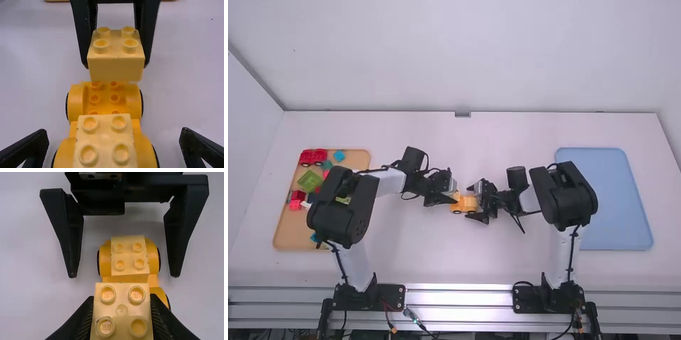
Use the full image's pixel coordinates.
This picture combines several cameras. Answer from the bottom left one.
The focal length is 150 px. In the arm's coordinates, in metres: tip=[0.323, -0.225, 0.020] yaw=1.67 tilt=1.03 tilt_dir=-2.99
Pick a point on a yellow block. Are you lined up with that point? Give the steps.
Yellow block: at (130, 255)
Going straight down, the gripper lands at: (122, 303)
Gap right in the picture ≈ 0.006 m
Gap up in the picture ≈ 0.044 m
Picture right, in the arm's axes = (cos(yaw), sin(yaw)) = (cos(1.67), sin(1.67)) = (-0.099, 0.995)
Picture up, in the arm's axes = (-sin(yaw), cos(yaw)) = (-0.995, -0.099)
Move = gap right * picture right + gap up * picture up = 0.006 * (-0.099, 0.995) + 0.044 * (-0.995, -0.099) = (-0.044, 0.002) m
New position = tip + move = (0.323, -0.225) + (-0.044, 0.002) = (0.279, -0.223) m
Length of the move = sqrt((-0.044)^2 + 0.002^2) = 0.044 m
Lined up (within 0.02 m)? 0.044 >= 0.02, so no
